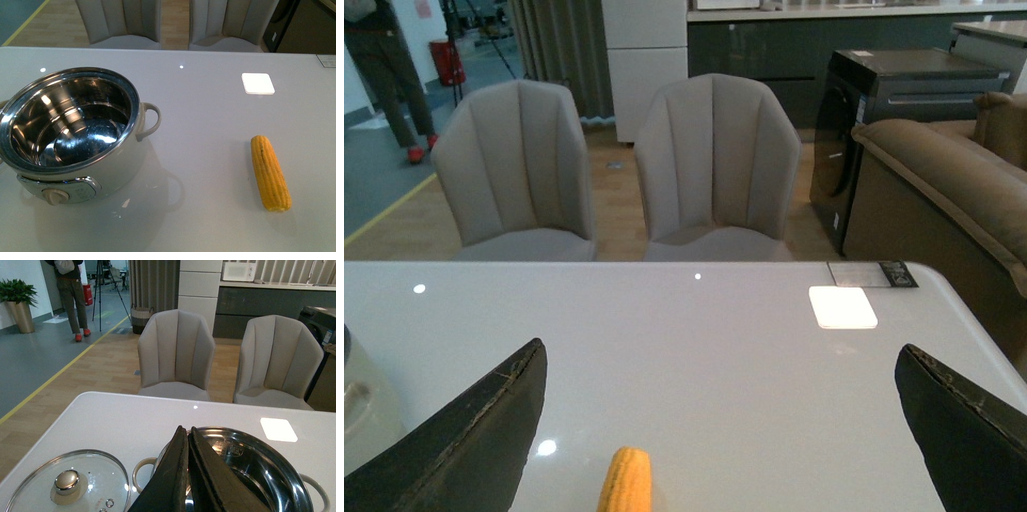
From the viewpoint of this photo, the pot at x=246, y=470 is 417 mm away.
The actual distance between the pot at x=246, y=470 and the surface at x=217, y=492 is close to 406 mm.
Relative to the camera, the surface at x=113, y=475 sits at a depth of 492 mm.
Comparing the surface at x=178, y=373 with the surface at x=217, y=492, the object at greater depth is the surface at x=178, y=373.
